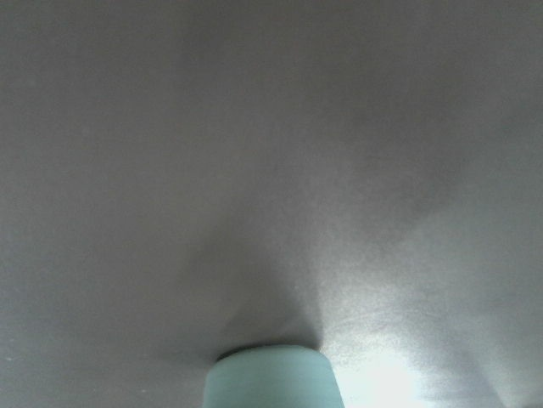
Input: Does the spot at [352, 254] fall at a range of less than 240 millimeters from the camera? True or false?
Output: true
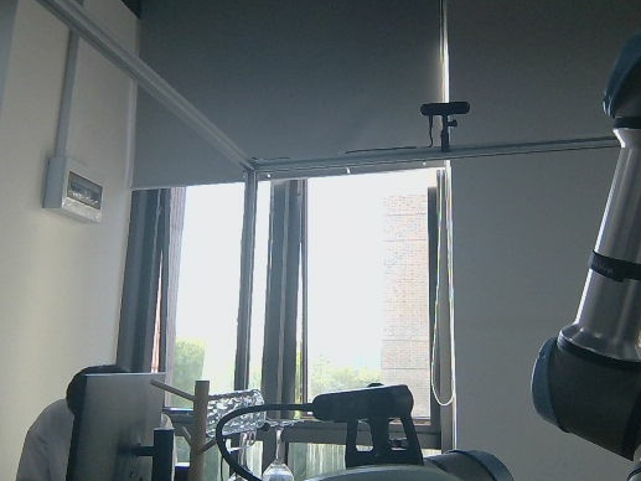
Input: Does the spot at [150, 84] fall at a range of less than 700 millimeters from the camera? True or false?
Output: false
